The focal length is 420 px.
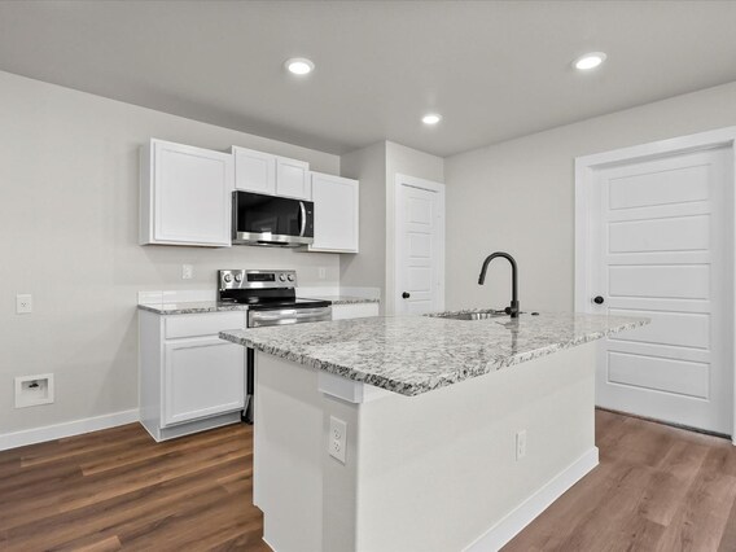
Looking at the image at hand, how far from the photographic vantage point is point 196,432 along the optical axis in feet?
9.72

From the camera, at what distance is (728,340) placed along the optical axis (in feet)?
9.57

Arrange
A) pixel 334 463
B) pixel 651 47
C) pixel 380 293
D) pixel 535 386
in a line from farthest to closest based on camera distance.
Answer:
pixel 380 293 > pixel 651 47 > pixel 535 386 > pixel 334 463

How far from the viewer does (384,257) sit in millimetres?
4061

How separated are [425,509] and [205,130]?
11.0ft

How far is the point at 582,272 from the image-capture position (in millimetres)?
3576

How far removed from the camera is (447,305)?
184 inches

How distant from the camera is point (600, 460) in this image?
2.51 meters

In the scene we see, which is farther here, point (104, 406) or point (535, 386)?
point (104, 406)

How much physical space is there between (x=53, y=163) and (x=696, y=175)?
14.8 ft

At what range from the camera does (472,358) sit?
1127 millimetres

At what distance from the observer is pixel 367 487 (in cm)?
116

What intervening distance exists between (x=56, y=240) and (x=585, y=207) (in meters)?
4.03

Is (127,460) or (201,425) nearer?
(127,460)

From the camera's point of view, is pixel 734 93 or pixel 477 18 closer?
pixel 477 18

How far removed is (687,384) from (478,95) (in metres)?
2.60

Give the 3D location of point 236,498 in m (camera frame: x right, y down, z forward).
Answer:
(-0.65, 1.10, 2.08)

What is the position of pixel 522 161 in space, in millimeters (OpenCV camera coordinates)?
(1458, -1081, 3987)

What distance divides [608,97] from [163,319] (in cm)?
349

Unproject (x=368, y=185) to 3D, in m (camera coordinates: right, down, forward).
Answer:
(0.01, -0.90, 4.22)

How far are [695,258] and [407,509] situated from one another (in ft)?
9.74

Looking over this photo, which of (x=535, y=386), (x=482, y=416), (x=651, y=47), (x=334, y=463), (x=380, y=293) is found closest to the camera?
(x=334, y=463)

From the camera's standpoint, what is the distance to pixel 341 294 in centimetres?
452
